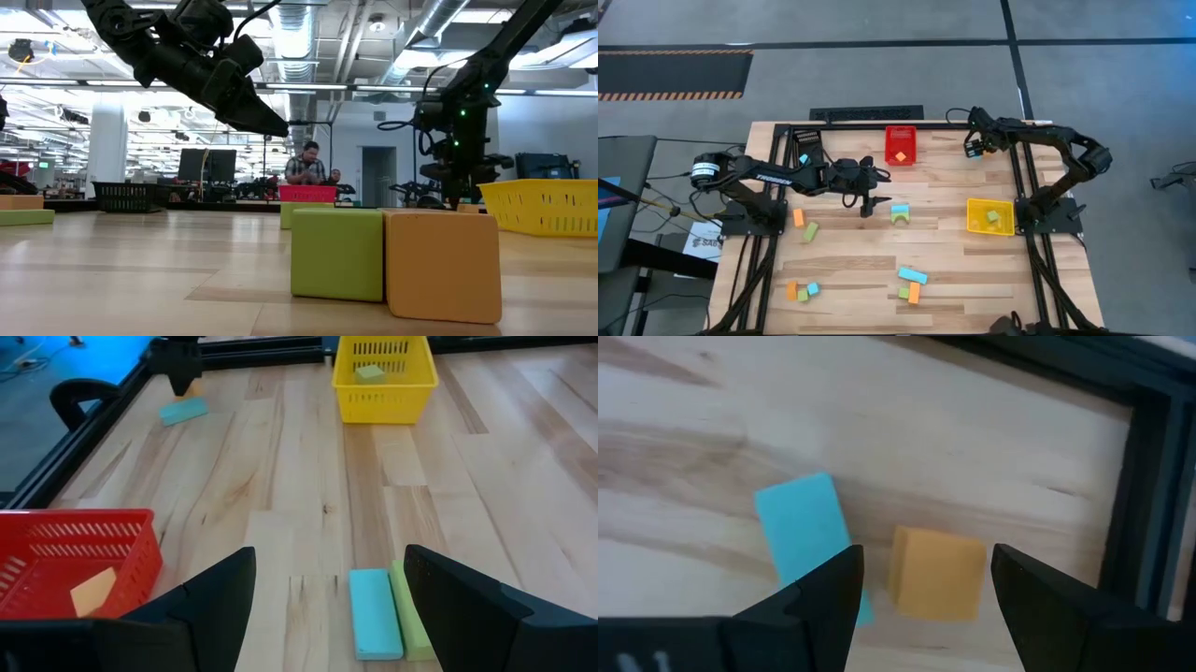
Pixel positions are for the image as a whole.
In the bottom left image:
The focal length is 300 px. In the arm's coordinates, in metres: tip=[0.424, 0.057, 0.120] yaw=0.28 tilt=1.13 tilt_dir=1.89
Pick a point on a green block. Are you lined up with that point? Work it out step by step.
Green block: at (370, 373)
Going straight down, the gripper lands at: (334, 668)
Error right in the image ≈ 0.072 m
Error up in the image ≈ 0.333 m
Image right, in the arm's axes = (cos(yaw), sin(yaw)) = (cos(0.28), sin(0.28)) = (0.961, 0.276)
Image up, in the arm's axes = (-sin(yaw), cos(yaw)) = (-0.276, 0.961)
Move = error right * image right + error up * image up = 0.072 * (0.961, 0.276) + 0.333 * (-0.276, 0.961) = (-0.023, 0.340) m
Goal = tip + move = (0.424, 0.057) + (-0.023, 0.340) = (0.401, 0.397) m
Distance to move = sqrt((-0.023)^2 + 0.340^2) = 0.341 m
Lined up (within 0.02 m)? 0.341 >= 0.02, so no
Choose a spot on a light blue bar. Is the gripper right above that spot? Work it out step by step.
Light blue bar: at (375, 614)
Going straight down, the gripper lands at: (334, 668)
Error right in the image ≈ 0.029 m
Error up in the image ≈ 0.028 m
Image right, in the arm's axes = (cos(yaw), sin(yaw)) = (cos(0.28), sin(0.28)) = (0.961, 0.276)
Image up, in the arm's axes = (-sin(yaw), cos(yaw)) = (-0.276, 0.961)
Move = error right * image right + error up * image up = 0.029 * (0.961, 0.276) + 0.028 * (-0.276, 0.961) = (0.020, 0.035) m
Goal = tip + move = (0.424, 0.057) + (0.020, 0.035) = (0.444, 0.092) m
Distance to move = sqrt(0.020^2 + 0.035^2) = 0.040 m
Lined up (within 0.02 m)? 0.040 >= 0.02, so no
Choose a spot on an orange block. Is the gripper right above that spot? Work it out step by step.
Orange block: at (93, 590)
Going straight down, the gripper lands at: (334, 668)
Error right in the image ≈ -0.169 m
Error up in the image ≈ 0.045 m
Image right, in the arm's axes = (cos(yaw), sin(yaw)) = (cos(0.28), sin(0.28)) = (0.961, 0.276)
Image up, in the arm's axes = (-sin(yaw), cos(yaw)) = (-0.276, 0.961)
Move = error right * image right + error up * image up = -0.169 * (0.961, 0.276) + 0.045 * (-0.276, 0.961) = (-0.175, -0.003) m
Goal = tip + move = (0.424, 0.057) + (-0.175, -0.003) = (0.249, 0.054) m
Distance to move = sqrt((-0.175)^2 + (-0.003)^2) = 0.175 m
Lined up (within 0.02 m)? 0.175 >= 0.02, so no
